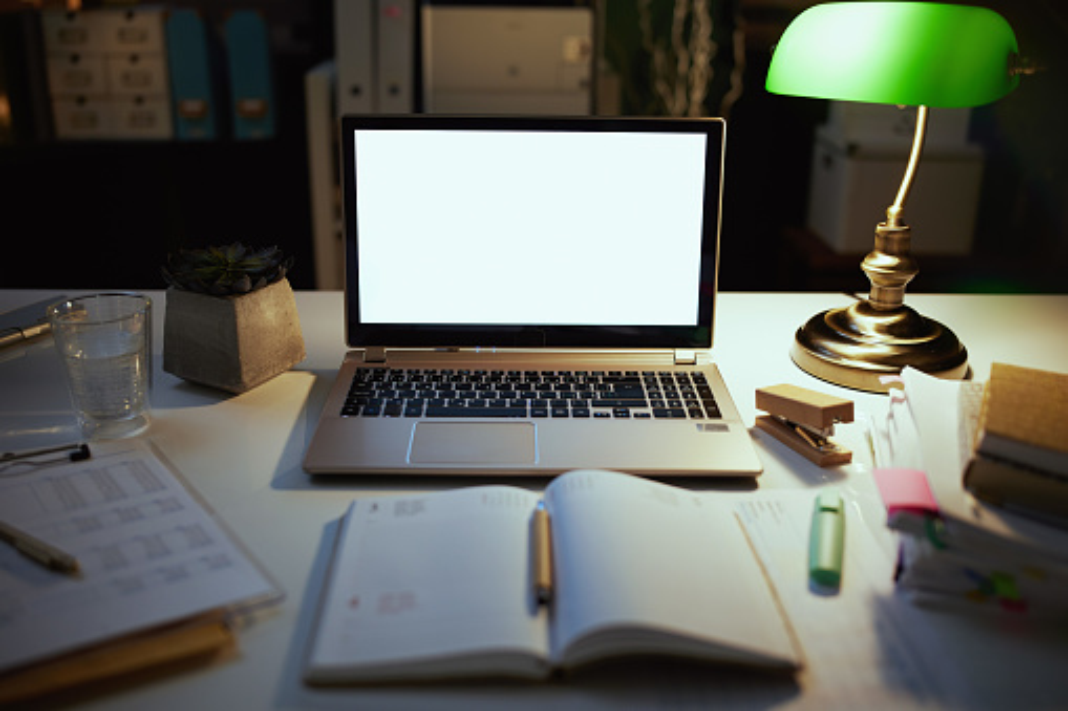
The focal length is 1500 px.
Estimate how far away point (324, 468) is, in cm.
129.1
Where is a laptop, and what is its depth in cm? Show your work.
Position in the image: (531, 300)
Opposite edges: (347, 300), (712, 300)
Apparent size = 712 - 347 = 365 px
Real size ≈ 35.5 cm
Distance from the camera = focal length × real size / apparent size = 1500 × 35.5 / 365 = 145.9 cm
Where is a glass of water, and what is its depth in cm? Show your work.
Position in the image: (105, 361)
Opposite edges: (97, 294), (118, 437)
Apparent size = √((118 - 97)² + (437 - 294)²) = 145 px
Real size ≈ 13.2 cm
Distance from the camera = focal length × real size / apparent size = 1500 × 13.2 / 145 = 136.6 cm
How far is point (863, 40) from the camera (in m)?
1.41
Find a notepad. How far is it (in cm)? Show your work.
Position in the image: (496, 609)
Opposite edges: (328, 592), (760, 575)
Apparent size = √((760 - 328)² + (592 - 575)²) = 432 px
Real size ≈ 32.4 cm
Distance from the camera = focal length × real size / apparent size = 1500 × 32.4 / 432 = 112.5 cm
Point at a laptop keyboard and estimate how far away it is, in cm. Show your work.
Position in the image: (531, 393)
Opposite edges: (351, 393), (712, 397)
Apparent size = √((712 - 351)² + (397 - 393)²) = 361 px
Real size ≈ 34.2 cm
Distance from the camera = focal length × real size / apparent size = 1500 × 34.2 / 361 = 142.1 cm
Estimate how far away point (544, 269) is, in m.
1.47
